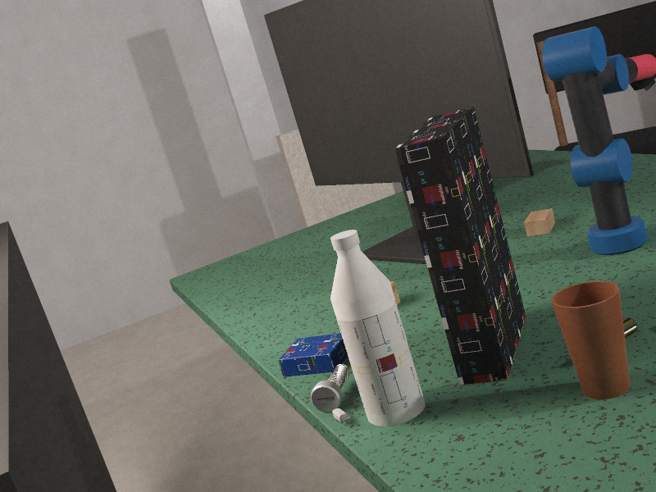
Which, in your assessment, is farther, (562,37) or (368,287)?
(562,37)

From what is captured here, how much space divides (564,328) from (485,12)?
1.964ft

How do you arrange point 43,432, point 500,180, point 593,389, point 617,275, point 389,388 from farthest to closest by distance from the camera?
point 500,180, point 617,275, point 389,388, point 593,389, point 43,432

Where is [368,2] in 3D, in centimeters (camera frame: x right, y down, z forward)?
(7.1, -42.4, 145.1)

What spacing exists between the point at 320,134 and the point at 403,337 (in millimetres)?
859

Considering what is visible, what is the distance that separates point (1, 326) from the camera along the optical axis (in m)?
0.847

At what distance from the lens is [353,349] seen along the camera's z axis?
922 millimetres

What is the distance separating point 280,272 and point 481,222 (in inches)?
30.96

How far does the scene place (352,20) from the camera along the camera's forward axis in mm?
1502

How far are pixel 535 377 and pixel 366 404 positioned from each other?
0.194m

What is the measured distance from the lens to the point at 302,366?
45.07 inches

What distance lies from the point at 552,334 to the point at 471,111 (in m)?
0.295

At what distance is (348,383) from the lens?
1079mm

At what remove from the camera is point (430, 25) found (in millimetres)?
1356

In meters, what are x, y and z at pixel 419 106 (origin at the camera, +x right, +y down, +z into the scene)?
(0.159, -0.243, 1.449)

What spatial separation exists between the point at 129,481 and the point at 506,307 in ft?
5.644

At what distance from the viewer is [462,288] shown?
3.080ft

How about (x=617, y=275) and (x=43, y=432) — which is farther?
(x=617, y=275)

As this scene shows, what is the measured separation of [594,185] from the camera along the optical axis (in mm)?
1237

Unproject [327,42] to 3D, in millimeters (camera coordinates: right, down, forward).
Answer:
(-1, -387, 1581)

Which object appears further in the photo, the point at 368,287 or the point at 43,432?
the point at 368,287

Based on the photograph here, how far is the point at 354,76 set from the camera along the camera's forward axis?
5.107ft

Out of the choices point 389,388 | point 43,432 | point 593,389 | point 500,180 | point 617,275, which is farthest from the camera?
point 500,180
